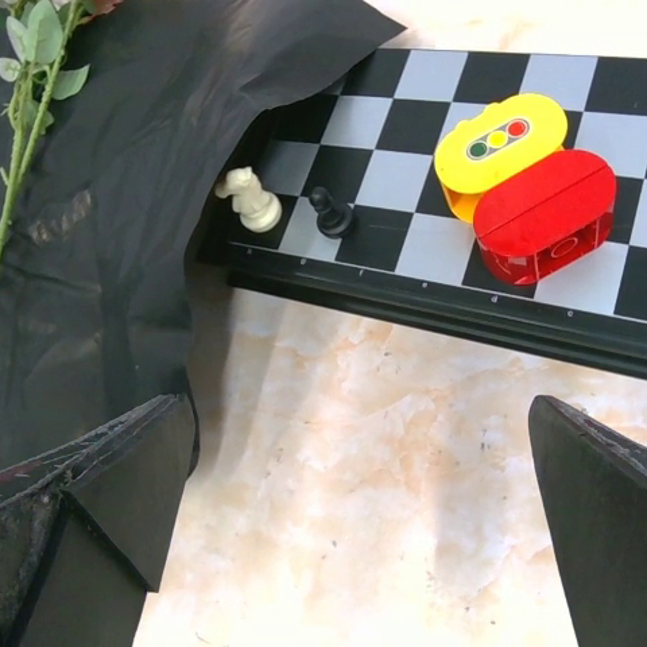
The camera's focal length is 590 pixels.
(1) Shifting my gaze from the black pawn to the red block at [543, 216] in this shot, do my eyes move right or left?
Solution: Right.
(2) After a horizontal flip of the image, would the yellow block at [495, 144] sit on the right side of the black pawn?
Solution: No.
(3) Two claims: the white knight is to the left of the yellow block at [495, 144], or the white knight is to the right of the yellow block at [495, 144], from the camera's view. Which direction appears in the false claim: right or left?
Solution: Right.
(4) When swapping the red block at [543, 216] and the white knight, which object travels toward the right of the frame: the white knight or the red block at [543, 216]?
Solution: The white knight.
